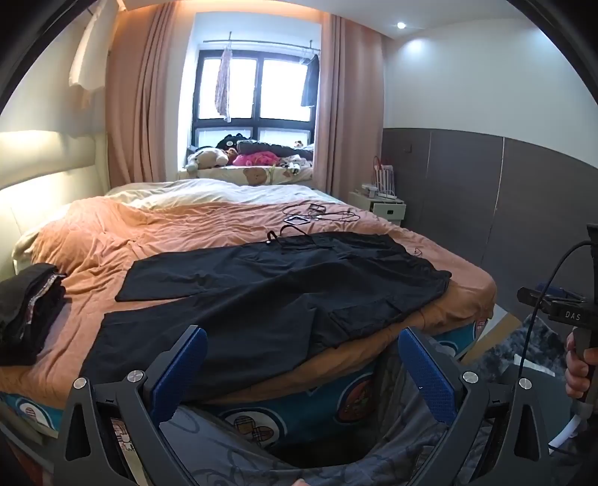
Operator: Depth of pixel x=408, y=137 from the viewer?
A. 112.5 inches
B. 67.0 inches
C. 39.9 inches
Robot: B. 67.0 inches
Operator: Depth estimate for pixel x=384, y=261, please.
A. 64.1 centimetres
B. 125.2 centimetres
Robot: A. 64.1 centimetres
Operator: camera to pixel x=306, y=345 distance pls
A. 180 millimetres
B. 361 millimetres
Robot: B. 361 millimetres
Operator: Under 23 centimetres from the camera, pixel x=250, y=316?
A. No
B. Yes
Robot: A. No
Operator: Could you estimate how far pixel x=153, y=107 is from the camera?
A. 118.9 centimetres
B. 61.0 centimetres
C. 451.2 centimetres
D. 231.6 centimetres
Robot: A. 118.9 centimetres
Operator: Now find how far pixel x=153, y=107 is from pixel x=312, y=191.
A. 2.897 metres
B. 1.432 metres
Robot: B. 1.432 metres
